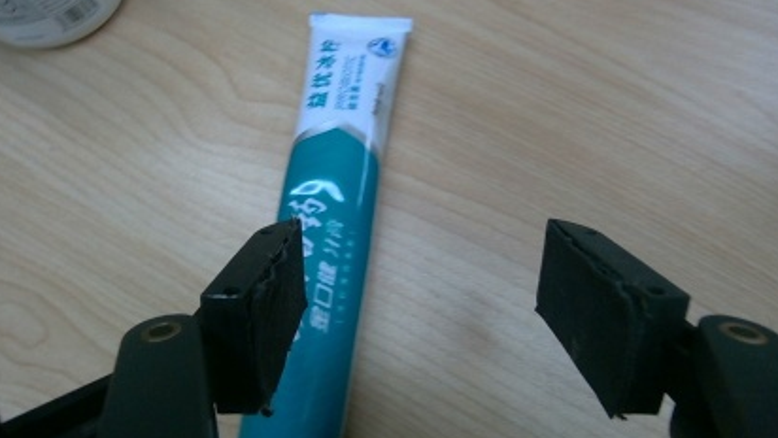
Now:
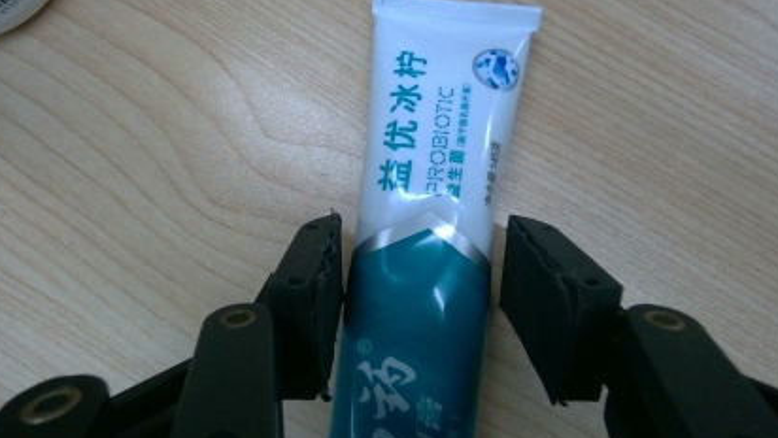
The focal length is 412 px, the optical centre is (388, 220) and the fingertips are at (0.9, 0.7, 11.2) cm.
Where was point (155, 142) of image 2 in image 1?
[164, 103]
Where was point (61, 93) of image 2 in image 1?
[102, 77]
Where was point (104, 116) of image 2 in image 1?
[130, 90]
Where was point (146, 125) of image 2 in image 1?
[158, 94]
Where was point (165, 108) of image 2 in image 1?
[172, 84]
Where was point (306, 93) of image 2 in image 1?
[267, 73]
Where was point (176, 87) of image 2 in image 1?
[180, 72]
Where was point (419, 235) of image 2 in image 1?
[331, 131]
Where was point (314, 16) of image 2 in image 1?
[276, 32]
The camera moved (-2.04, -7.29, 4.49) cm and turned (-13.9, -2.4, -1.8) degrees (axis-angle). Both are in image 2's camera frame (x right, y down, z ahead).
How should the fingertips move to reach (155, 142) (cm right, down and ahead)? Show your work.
In image 1: (164, 103)
Lens distortion: small
Corrected for the turn = (164, 103) rotated by (13.9, 2.4, 1.8) degrees = (169, -19)
Shift in y = -19 - 142 = -161 px
Pixels from centre = -19 - 220 = -239 px
Depth = (focal length · move down - pixels from centre · move ahead) / shift = (412 · (-7.29) - (-239) · 4.49) / (-161) = (-3003.48 - (-1073.11)) / (-161) = -1930.37 / (-161) = 12.0 cm
Right of the camera = (x - centre x) · depth / focal length = (155 - 388) · 12.0 / 412 = -6.8 cm
Down from the camera = (y - centre y) · depth / focal length = (142 - 220) · 12.0 / 412 = -2.3 cm
Offset = (right, down, depth) - fingertips = (-6.8, -2.3, 12.0) - (0.9, 0.7, 11.2) = (-7.7, -3.0, 0.8) cm
Between the fingers? no
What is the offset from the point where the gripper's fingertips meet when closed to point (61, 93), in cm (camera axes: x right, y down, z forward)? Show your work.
In image 1: (102, 77)
Lens distortion: small
Corrected for the turn = (102, 77) rotated by (13.9, 2.4, 1.8) degrees = (99, -52)
Shift in y = -52 - 93 = -145 px
Pixels from centre = -52 - 220 = -272 px
Depth = (focal length · move down - pixels from centre · move ahead) / shift = (412 · (-7.29) - (-272) · 4.49) / (-145) = (-3003.48 - (-1221.28)) / (-145) = -1782.2 / (-145) = 12.3 cm
Right of the camera = (x - centre x) · depth / focal length = (61 - 388) · 12.3 / 412 = -9.8 cm
Down from the camera = (y - centre y) · depth / focal length = (93 - 220) · 12.3 / 412 = -3.8 cm
Offset = (right, down, depth) - fingertips = (-9.8, -3.8, 12.3) - (0.9, 0.7, 11.2) = (-10.7, -4.5, 1.1) cm
Between the fingers? no
